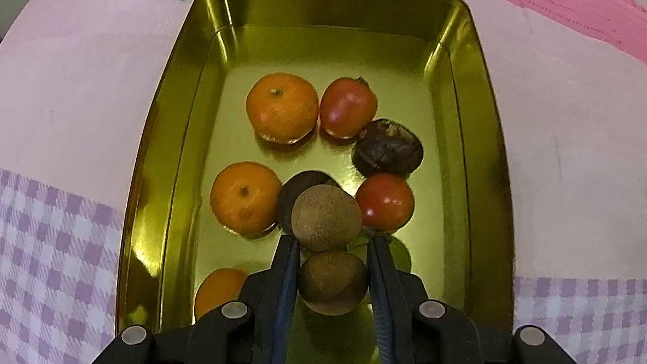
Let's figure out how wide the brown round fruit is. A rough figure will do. approx. 1 inch
